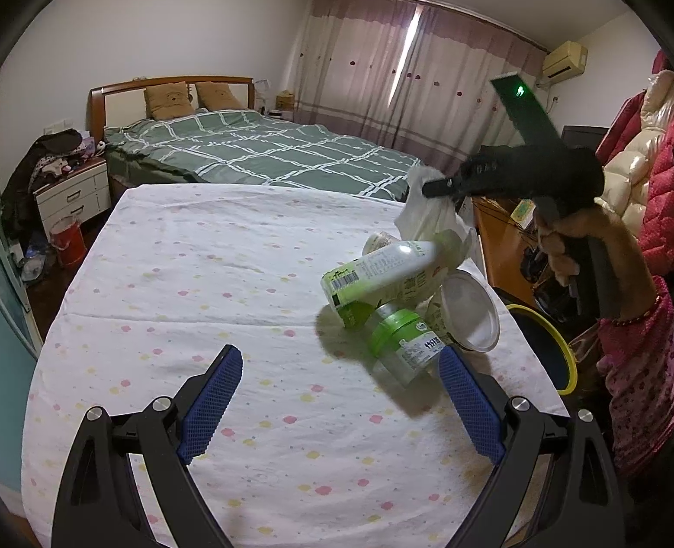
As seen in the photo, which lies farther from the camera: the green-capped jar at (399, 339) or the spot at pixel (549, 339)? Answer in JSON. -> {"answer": "spot at pixel (549, 339)"}
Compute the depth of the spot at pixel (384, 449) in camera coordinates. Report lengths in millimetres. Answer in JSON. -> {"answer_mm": 173}
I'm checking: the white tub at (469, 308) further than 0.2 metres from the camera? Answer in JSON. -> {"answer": true}
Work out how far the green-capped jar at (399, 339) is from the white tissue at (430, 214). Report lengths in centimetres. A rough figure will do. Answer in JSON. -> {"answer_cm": 14}
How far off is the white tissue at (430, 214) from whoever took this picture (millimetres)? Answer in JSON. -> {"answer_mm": 265}
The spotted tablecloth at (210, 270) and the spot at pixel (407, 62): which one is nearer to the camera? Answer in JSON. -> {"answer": "spotted tablecloth at (210, 270)"}
